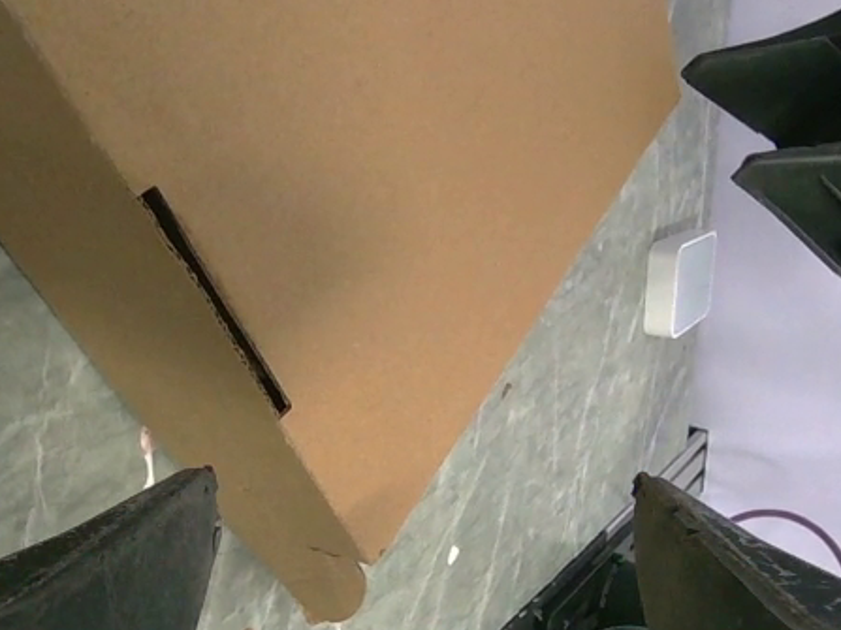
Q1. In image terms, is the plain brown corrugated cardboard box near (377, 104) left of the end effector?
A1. Yep.

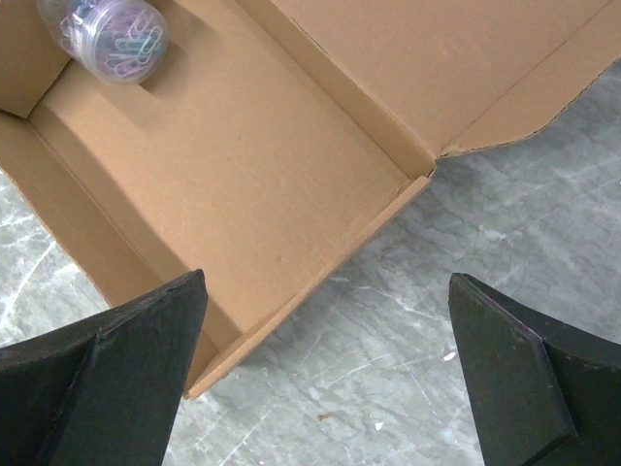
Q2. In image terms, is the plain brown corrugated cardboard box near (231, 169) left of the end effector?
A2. Yep.

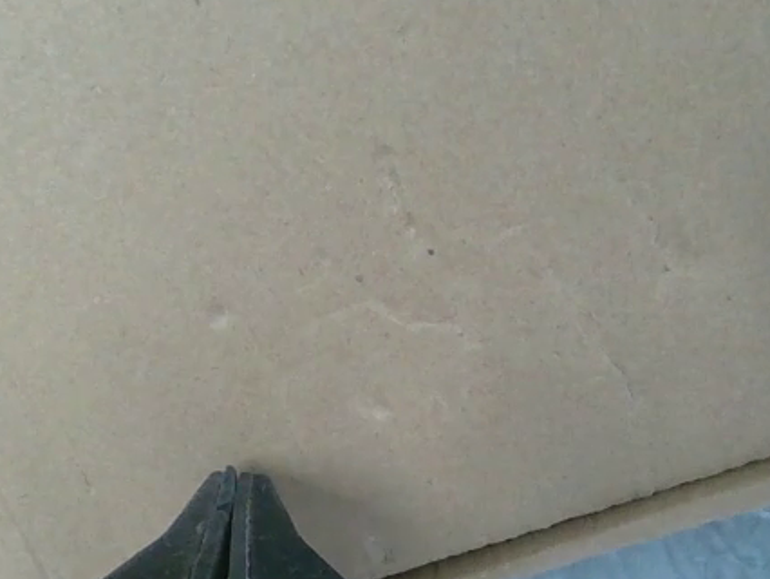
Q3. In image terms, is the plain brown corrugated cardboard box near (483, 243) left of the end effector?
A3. Nope.

